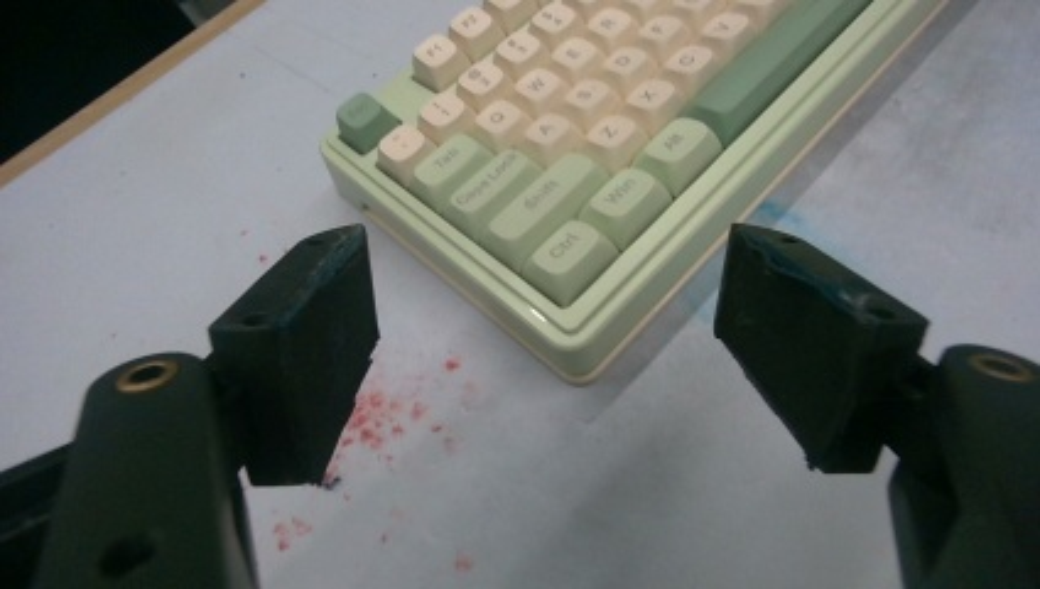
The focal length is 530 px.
Measure the width of the ctrl key at (575,254) from the image. Answer in inches. Number only.

0.9

If you measured straight from the ctrl key at (575,254) to the green space bar at (751,79) with a ruler, what would you get? Answer in inches. Number only.

3.2

